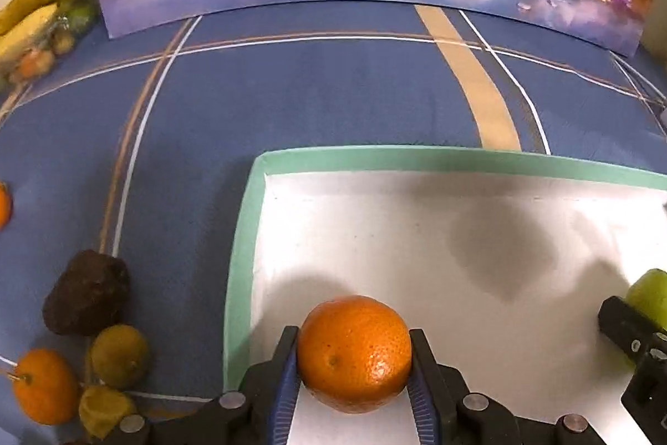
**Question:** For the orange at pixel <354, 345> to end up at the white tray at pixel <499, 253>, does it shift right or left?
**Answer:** right

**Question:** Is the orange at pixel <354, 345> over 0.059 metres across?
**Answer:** nope

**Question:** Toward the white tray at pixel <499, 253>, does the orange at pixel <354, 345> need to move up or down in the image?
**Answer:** up

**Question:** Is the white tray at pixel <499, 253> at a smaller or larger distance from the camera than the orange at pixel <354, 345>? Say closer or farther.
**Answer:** farther

